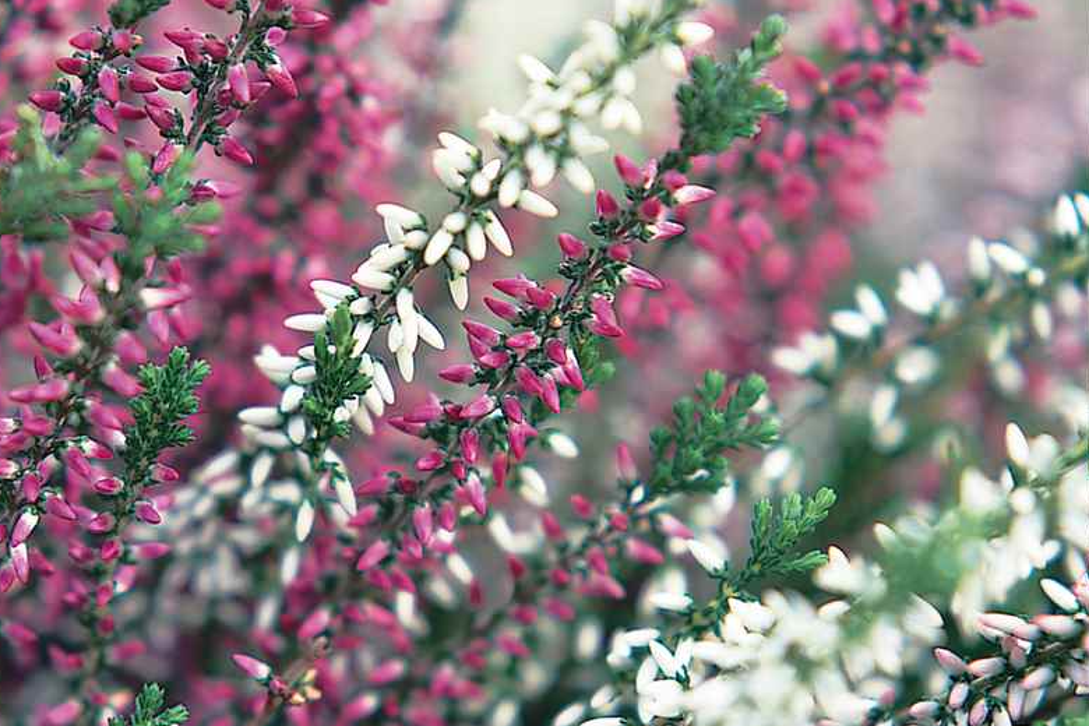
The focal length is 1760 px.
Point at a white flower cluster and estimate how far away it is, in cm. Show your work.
Pixel: (453, 238)
Edge pixels: (252, 478), (641, 6)
Size in the image = √((641 - 252)² + (478 - 6)²) = 612 px
Physical size ≈ 5.1 cm
Depth = focal length · physical size / size in the image = 1760 · 5.1 / 612 = 14.7 cm
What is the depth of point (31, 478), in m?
0.148
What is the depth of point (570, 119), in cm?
14.3
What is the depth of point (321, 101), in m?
0.173
